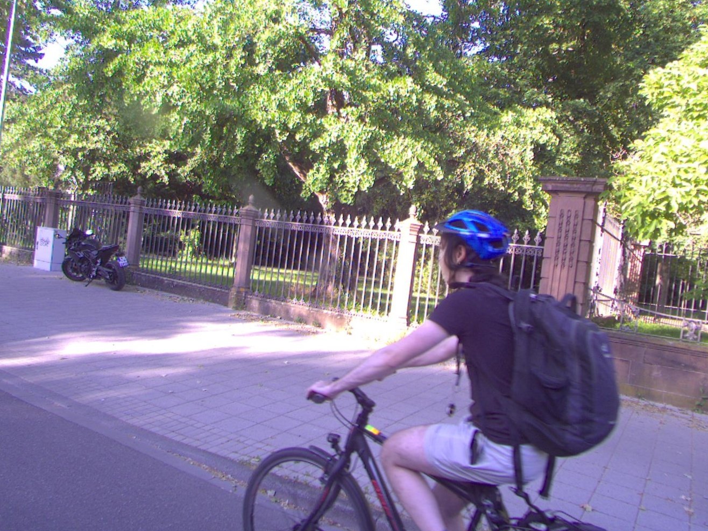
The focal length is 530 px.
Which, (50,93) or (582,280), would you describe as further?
(50,93)

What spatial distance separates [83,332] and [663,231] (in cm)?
752

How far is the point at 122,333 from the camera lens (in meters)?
7.79

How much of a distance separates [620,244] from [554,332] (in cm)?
1122

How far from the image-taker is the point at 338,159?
10105 millimetres

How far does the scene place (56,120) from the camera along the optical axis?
17.0m

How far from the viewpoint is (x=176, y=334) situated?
8.13 meters

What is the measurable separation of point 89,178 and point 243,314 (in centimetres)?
933

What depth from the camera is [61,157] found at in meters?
17.1

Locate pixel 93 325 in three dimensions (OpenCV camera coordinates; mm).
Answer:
(-3916, 875, 8202)

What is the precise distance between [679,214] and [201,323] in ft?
23.6

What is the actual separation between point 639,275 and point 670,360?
8.00m

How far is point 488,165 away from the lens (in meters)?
10.4

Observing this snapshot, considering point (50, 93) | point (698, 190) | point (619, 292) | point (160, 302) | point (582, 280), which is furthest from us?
point (50, 93)

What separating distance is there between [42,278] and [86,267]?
145 cm

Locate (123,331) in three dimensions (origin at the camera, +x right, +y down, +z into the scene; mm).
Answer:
(-3365, 938, 7941)

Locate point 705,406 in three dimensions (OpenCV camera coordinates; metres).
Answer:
(4.30, 1.66, 6.26)

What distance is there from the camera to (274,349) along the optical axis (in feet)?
25.3

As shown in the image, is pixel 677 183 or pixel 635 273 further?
pixel 635 273

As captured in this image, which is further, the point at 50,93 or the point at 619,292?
the point at 50,93

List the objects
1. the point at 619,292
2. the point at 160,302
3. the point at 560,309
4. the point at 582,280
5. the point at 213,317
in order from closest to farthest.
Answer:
1. the point at 560,309
2. the point at 582,280
3. the point at 213,317
4. the point at 160,302
5. the point at 619,292

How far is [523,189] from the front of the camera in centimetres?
1042

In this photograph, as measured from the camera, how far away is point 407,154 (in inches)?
363
